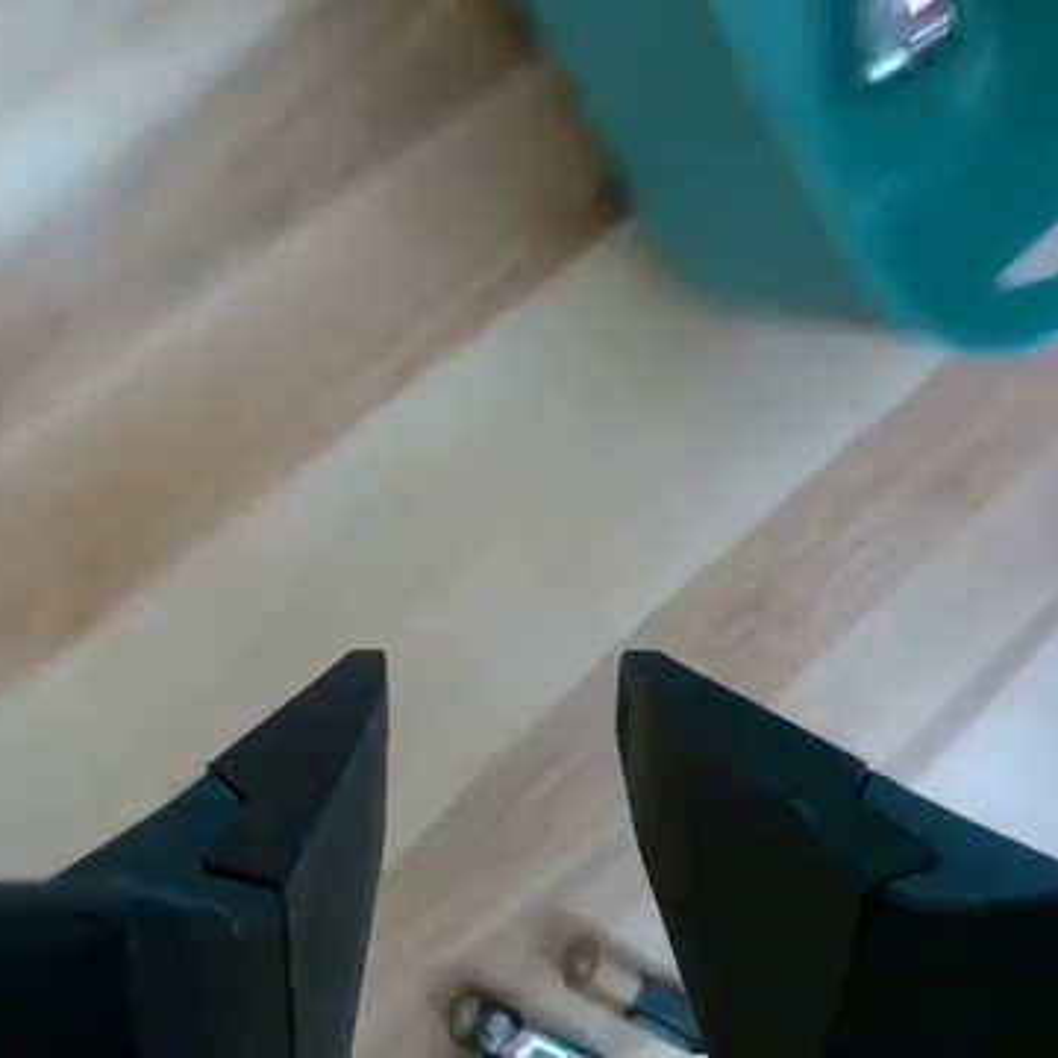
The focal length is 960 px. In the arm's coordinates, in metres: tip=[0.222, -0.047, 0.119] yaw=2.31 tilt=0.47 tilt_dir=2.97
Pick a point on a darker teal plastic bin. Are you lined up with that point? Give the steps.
Darker teal plastic bin: at (927, 163)
Going straight down, the gripper lands at: (268, 594)
Gap right in the image ≈ 0.173 m
Gap up in the image ≈ 0.109 m
Image right, in the arm's axes = (cos(yaw), sin(yaw)) = (cos(2.31), sin(2.31)) = (-0.674, 0.739)
Image up, in the arm's axes = (-sin(yaw), cos(yaw)) = (-0.739, -0.674)
Move = gap right * image right + gap up * image up = 0.173 * (-0.674, 0.739) + 0.109 * (-0.739, -0.674) = (-0.197, 0.054) m
Goal = tip + move = (0.222, -0.047) + (-0.197, 0.054) = (0.025, 0.007) m
Distance to move = sqrt((-0.197)^2 + 0.054^2) = 0.204 m
Lined up (within 0.02 m)? 0.204 >= 0.02, so no
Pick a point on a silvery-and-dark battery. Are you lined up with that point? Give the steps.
Silvery-and-dark battery: at (889, 45)
Going straight down, the gripper lands at: (268, 594)
Gap right in the image ≈ 0.150 m
Gap up in the image ≈ 0.132 m
Image right, in the arm's axes = (cos(yaw), sin(yaw)) = (cos(2.31), sin(2.31)) = (-0.674, 0.739)
Image up, in the arm's axes = (-sin(yaw), cos(yaw)) = (-0.739, -0.674)
Move = gap right * image right + gap up * image up = 0.150 * (-0.674, 0.739) + 0.132 * (-0.739, -0.674) = (-0.199, 0.022) m
Goal = tip + move = (0.222, -0.047) + (-0.199, 0.022) = (0.023, -0.025) m
Distance to move = sqrt((-0.199)^2 + 0.022^2) = 0.200 m
Lined up (within 0.02 m)? 0.200 >= 0.02, so no
